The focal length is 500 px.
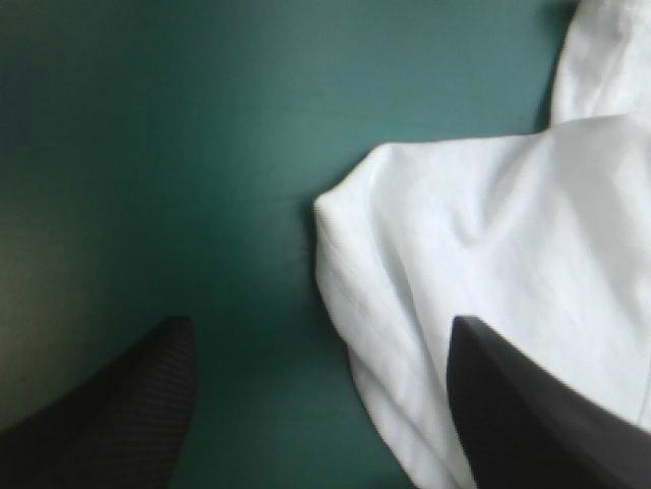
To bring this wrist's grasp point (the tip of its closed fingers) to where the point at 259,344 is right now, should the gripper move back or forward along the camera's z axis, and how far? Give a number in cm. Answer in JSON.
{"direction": "forward", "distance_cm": 4.9}

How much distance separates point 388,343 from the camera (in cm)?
16.6

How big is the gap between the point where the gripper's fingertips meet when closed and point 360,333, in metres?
0.047

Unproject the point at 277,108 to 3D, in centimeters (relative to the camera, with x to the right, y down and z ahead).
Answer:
(-1.5, -3.8, 17.3)

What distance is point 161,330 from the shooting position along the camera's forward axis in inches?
4.18

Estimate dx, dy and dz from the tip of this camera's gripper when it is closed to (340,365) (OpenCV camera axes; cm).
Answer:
(0.5, 1.9, 5.3)

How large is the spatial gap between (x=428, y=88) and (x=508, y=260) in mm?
68

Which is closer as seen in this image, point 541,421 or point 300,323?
point 541,421

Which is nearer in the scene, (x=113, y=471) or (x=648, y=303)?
(x=113, y=471)

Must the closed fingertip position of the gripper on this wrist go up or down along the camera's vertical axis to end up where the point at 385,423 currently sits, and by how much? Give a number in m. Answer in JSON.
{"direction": "down", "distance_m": 0.038}

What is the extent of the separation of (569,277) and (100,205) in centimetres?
16.4

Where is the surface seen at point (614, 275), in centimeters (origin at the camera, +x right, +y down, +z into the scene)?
(10.1, 1.9, 17.5)

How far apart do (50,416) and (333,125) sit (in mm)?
126

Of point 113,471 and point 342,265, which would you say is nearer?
point 113,471

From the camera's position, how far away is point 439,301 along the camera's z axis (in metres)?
0.170

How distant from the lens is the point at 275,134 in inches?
6.79

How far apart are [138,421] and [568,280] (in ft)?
0.510

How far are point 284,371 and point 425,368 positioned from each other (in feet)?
0.156

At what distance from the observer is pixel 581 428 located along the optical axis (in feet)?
0.239

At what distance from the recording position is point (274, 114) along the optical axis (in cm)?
17.3

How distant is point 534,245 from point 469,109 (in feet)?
0.179

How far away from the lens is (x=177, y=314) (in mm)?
164

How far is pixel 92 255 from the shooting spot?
160 mm

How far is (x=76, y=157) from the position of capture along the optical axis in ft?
0.526

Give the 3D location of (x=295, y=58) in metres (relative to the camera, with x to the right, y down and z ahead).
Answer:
(-0.009, -0.056, 0.175)
